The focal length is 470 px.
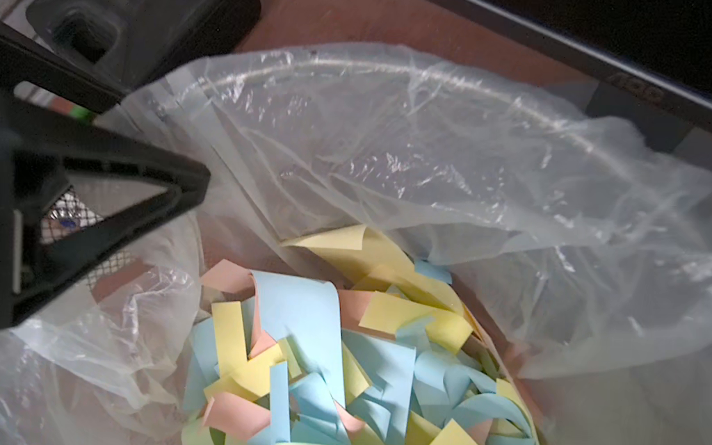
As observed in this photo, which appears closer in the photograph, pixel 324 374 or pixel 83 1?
pixel 324 374

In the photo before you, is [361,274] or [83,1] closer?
[361,274]

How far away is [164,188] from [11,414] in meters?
0.096

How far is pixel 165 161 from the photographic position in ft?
0.503

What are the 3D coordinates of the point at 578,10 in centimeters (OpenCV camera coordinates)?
(9.2, -8.4, 22.3)

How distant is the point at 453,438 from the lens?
0.748ft

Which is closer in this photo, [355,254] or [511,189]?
[511,189]

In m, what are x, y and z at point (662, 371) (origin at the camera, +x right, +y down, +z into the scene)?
(0.075, 0.035, 0.131)

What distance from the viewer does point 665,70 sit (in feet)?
0.725

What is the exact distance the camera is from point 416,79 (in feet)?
0.466

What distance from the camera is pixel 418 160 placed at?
0.161 meters

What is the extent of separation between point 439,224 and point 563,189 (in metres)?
0.051

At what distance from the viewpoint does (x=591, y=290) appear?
143mm

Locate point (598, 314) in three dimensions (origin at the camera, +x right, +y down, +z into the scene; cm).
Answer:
(6.6, 2.4, 14.4)

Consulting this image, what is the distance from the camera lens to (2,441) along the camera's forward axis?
14.7 centimetres

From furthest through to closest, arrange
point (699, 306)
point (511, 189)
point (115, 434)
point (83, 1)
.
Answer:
point (83, 1)
point (115, 434)
point (511, 189)
point (699, 306)

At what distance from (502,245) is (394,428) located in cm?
11.2

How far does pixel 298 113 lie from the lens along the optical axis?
0.164 m

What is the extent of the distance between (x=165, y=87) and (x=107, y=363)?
120 millimetres

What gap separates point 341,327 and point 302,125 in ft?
0.368

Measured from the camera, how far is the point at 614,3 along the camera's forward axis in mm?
212

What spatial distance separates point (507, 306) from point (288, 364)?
4.01 inches

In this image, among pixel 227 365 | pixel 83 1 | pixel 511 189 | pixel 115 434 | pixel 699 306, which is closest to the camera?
pixel 699 306
